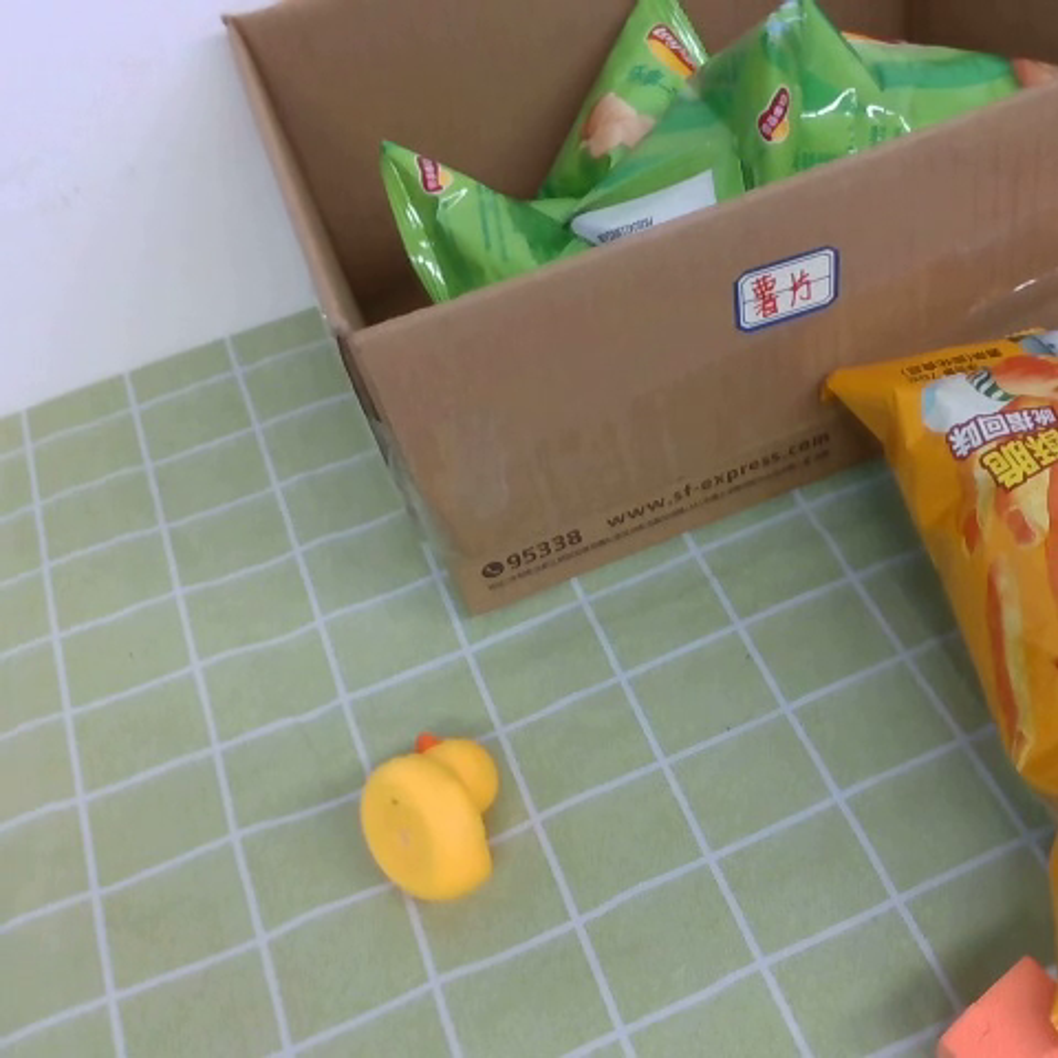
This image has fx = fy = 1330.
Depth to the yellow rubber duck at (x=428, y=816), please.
about 16.7 inches
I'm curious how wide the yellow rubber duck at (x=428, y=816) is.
about 1.6 inches
